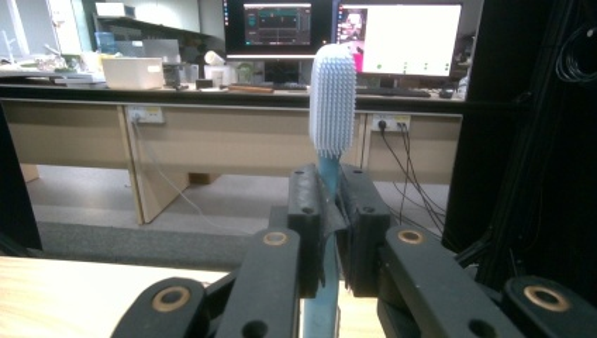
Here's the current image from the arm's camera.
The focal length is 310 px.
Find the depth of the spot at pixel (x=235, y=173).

about 1440 millimeters

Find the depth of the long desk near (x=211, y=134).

about 1393 millimeters

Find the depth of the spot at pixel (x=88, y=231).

about 1573 millimeters

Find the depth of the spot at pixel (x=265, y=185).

about 2157 millimeters

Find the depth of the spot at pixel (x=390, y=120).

about 1356 millimeters

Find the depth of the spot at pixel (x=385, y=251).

about 71 millimeters

